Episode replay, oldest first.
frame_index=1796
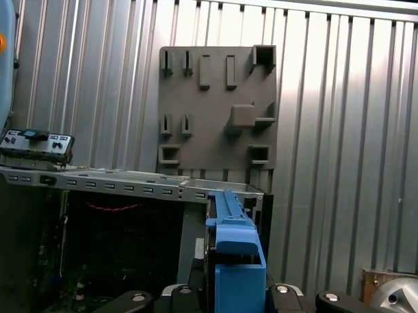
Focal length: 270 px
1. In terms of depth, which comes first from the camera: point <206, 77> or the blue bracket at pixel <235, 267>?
The blue bracket at pixel <235, 267>
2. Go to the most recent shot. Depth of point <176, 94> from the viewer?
0.48 m
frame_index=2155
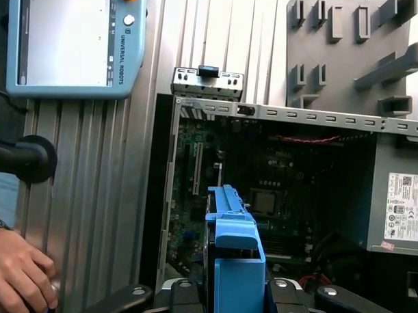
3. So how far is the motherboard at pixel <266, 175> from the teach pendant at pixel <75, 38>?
0.39 m
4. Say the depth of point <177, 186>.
0.45 m
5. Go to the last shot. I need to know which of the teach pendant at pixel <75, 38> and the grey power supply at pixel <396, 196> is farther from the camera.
The teach pendant
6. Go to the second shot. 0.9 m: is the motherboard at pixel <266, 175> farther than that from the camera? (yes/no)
No
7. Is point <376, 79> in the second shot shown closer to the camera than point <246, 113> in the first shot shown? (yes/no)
No
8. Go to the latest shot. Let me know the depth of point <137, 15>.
0.43 m
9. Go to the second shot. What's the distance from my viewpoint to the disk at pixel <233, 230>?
0.11 m
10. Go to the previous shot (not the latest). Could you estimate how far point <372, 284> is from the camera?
0.46 m
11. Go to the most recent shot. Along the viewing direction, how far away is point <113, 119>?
0.47 m
